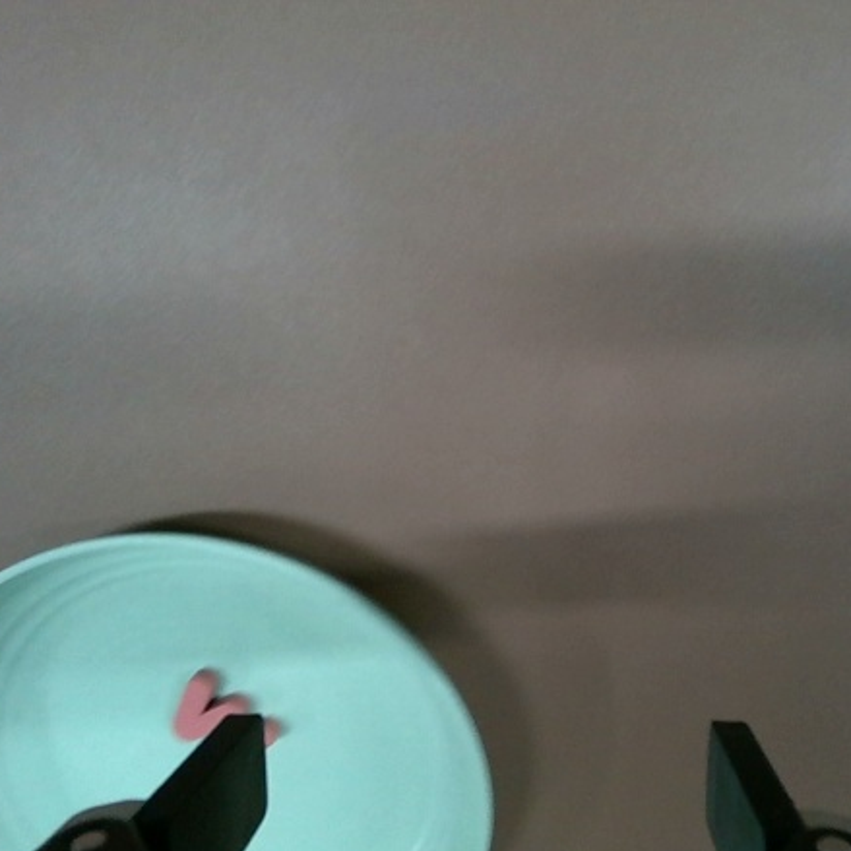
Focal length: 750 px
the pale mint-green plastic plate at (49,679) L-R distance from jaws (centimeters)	left: 16.0
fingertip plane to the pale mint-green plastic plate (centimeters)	9.5
